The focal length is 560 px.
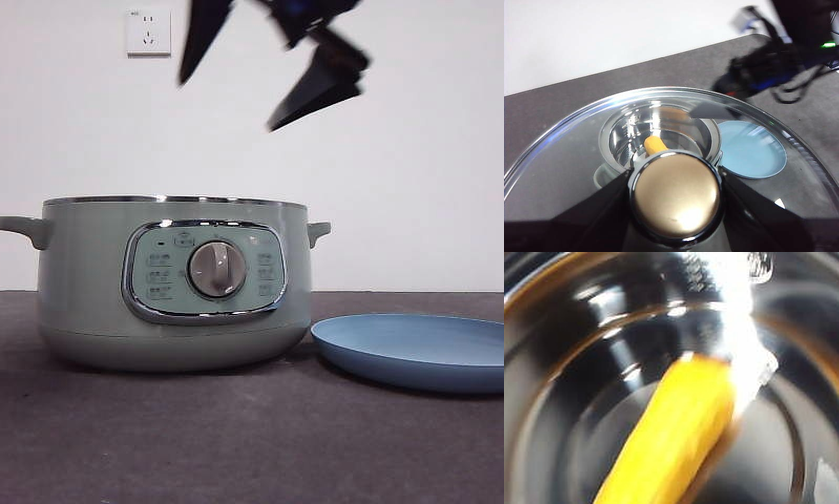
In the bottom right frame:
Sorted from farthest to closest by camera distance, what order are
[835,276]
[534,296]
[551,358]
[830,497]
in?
[551,358]
[534,296]
[835,276]
[830,497]

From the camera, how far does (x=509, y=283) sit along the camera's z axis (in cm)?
29.1

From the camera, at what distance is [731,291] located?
30.9 cm

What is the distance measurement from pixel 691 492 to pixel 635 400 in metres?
0.07

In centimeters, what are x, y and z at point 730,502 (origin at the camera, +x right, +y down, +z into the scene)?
(3.2, 6.9, 31.4)

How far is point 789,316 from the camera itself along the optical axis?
29.8cm

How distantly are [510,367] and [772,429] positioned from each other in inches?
5.99

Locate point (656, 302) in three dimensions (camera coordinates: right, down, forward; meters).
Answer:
(-0.009, -0.044, 0.327)

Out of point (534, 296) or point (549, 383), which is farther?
point (549, 383)

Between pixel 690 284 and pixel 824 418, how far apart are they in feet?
0.33

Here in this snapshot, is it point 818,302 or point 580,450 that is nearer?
point 818,302

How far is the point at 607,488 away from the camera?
10.43 inches

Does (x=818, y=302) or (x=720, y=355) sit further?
(x=720, y=355)

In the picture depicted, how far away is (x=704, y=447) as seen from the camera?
27.6 centimetres

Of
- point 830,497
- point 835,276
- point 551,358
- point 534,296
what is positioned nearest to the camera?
point 830,497

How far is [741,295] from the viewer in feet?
1.01

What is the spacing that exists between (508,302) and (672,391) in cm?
10.0

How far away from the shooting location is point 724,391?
28.2 cm

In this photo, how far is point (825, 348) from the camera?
28.7 cm

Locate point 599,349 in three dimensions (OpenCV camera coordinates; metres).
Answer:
(-0.044, -0.017, 0.339)

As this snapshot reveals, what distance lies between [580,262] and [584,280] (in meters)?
0.01

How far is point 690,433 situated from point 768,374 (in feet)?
0.26

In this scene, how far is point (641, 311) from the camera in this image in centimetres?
33.1
